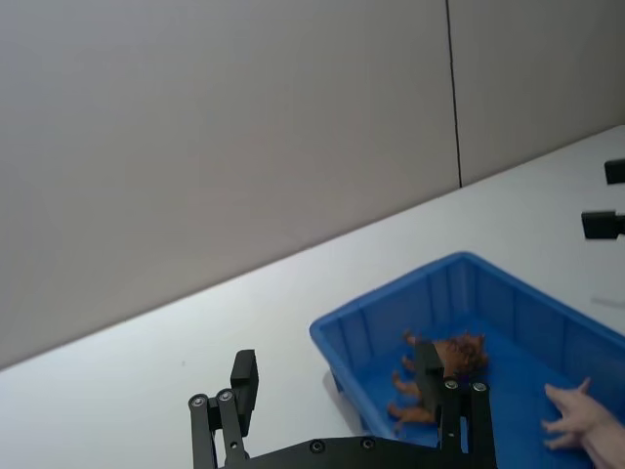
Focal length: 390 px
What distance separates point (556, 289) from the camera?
16.1 inches.

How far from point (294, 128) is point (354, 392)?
14.8 inches.

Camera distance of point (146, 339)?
19.5 inches.

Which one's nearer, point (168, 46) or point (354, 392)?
Point (354, 392).

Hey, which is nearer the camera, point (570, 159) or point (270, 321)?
Point (270, 321).

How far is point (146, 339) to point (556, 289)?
19.3 inches.

